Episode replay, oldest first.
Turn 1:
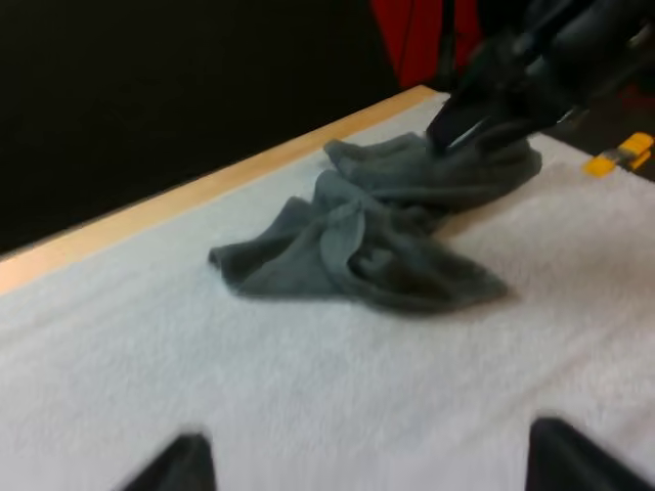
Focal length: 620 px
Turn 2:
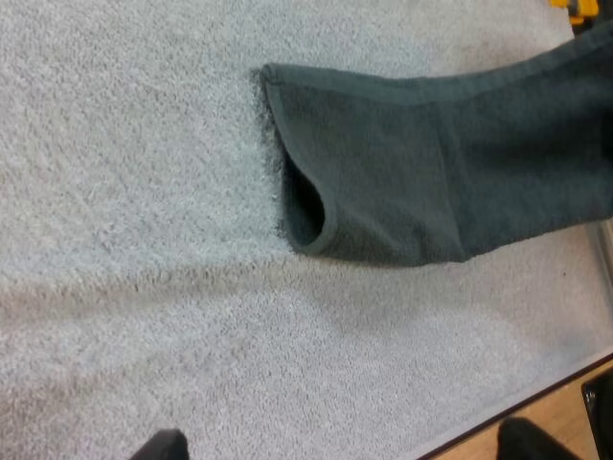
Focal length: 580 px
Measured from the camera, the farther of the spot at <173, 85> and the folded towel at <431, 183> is the folded towel at <431, 183>.
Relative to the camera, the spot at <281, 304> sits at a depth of 340 millimeters.
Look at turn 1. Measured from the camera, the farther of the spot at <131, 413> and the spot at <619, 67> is the spot at <131, 413>.
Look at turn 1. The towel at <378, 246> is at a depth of 625 millimeters.
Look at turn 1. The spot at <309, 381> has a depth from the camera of 523 millimeters.
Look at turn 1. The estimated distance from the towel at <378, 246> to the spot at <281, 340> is 141 millimeters.
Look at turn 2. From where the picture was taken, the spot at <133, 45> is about 317 millimeters away.
